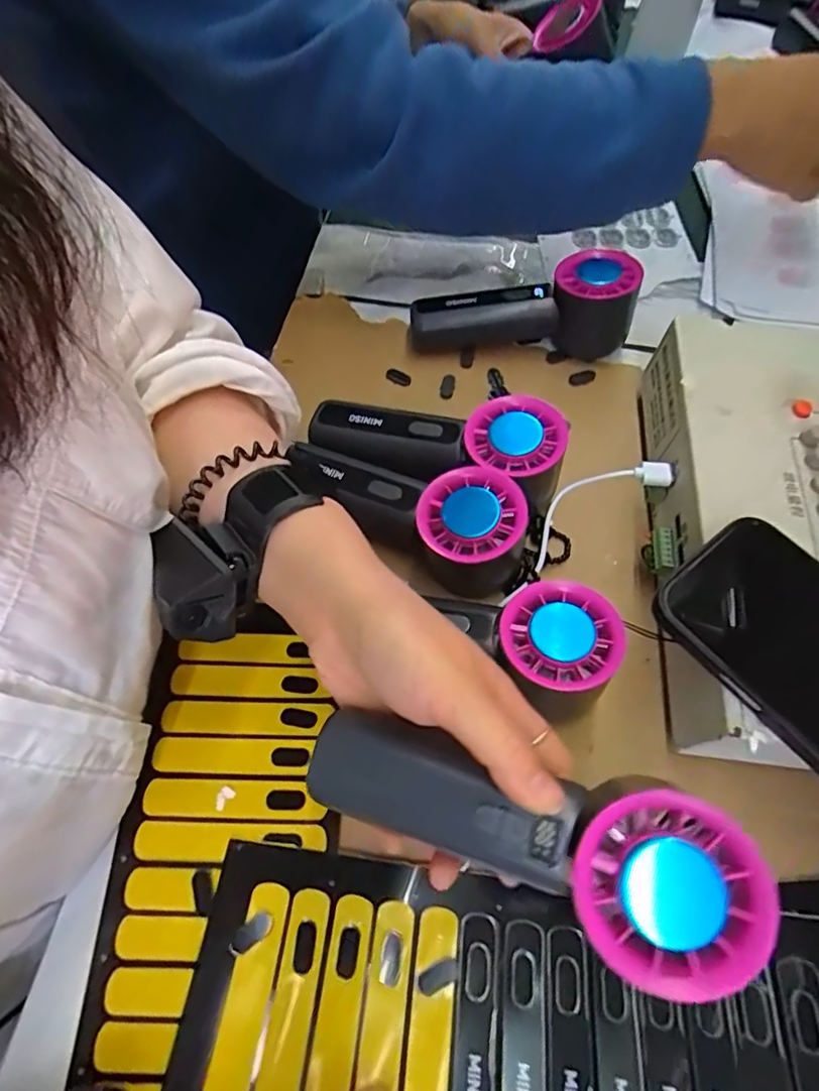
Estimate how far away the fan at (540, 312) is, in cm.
40.3
